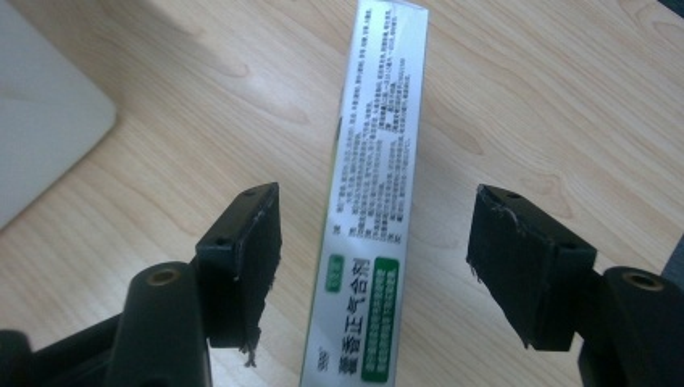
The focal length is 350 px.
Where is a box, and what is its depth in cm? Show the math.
Position in the image: (379, 162)
Edges: (329, 190), (412, 202)
Apparent size = √((412 - 329)² + (202 - 190)²) = 84 px
Actual size ≈ 2.7 cm
Distance from the camera = focal length · actual size / apparent size = 350 · 2.7 / 84 = 11.3 cm
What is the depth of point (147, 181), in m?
0.202
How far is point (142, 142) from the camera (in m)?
0.207
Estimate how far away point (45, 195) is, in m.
0.196
